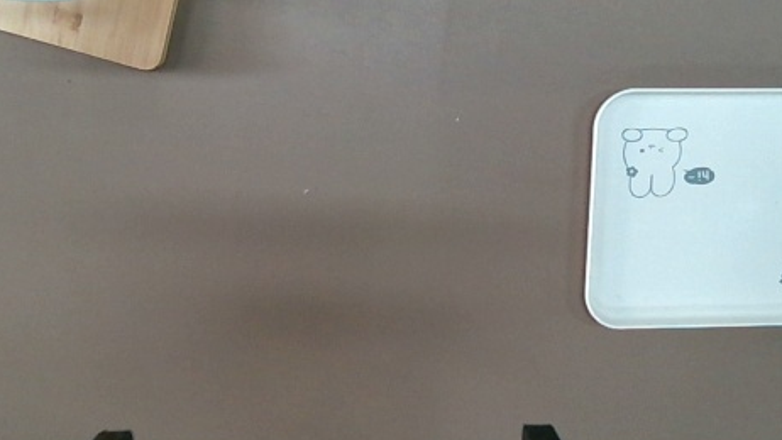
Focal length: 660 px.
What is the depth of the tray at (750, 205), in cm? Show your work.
Physical size ≈ 21.8 cm
Opposite edges: (747, 91), (749, 326)
Size in pixels = √((749 − 747)² + (326 − 91)²) = 235 px
Distance = focal length × physical size / size in pixels = 660 × 21.8 / 235 = 61.2 cm
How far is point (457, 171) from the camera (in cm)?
58.0
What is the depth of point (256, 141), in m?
0.569
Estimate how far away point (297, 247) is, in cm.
58.6
